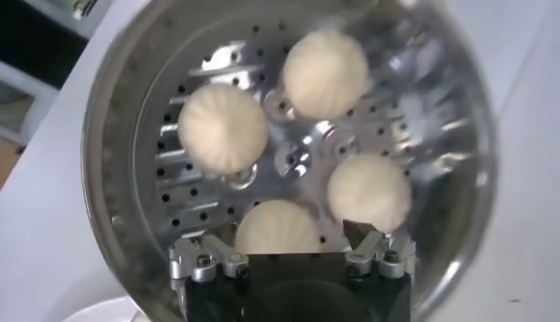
Judge whether the surface at x=537, y=174 lies more than 0.2 m away from the camera.
=> yes
How far away from the viewer does the steamer at pixel x=114, y=157 sit?
=> about 0.206 m
Which sits further from the lens, the surface at x=320, y=286 or the surface at x=427, y=127?
=> the surface at x=427, y=127
How much distance separates the camera from the surface at x=325, y=21?
=> about 0.271 m
I want to know how far the surface at x=504, y=69 is from the camera.
=> about 0.484 m
